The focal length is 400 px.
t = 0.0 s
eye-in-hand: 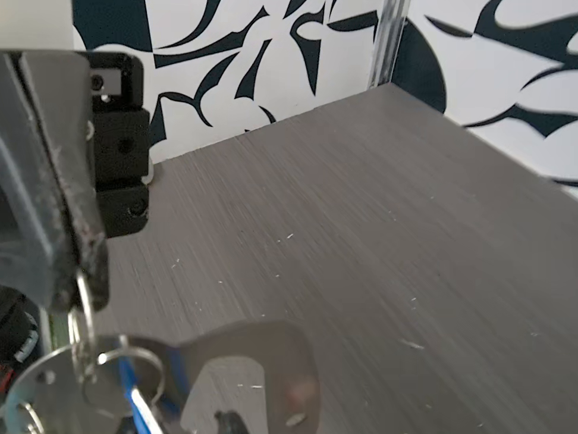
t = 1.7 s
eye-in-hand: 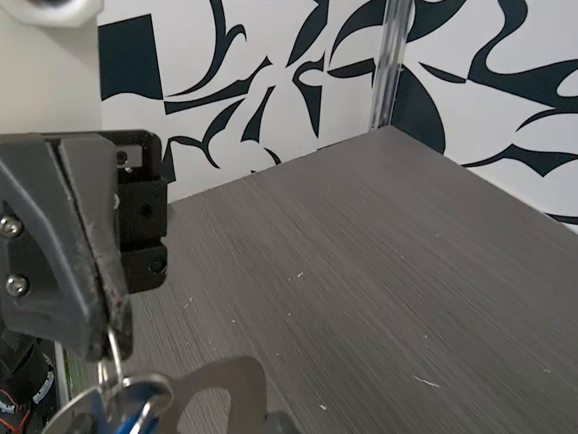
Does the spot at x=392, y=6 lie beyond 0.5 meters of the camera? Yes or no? yes
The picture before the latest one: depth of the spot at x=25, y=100 about 0.09 meters
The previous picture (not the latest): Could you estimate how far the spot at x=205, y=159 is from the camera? about 0.68 meters
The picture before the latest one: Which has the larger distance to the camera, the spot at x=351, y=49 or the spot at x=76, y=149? the spot at x=351, y=49
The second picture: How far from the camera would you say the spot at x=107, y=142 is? about 0.14 meters
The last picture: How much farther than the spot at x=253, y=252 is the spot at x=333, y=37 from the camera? about 0.18 meters
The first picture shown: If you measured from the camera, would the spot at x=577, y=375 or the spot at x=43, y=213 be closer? the spot at x=43, y=213
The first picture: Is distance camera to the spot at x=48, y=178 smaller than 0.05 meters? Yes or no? no
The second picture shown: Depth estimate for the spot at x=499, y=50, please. about 0.73 meters
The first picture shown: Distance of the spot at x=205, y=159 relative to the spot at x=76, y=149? about 0.61 meters
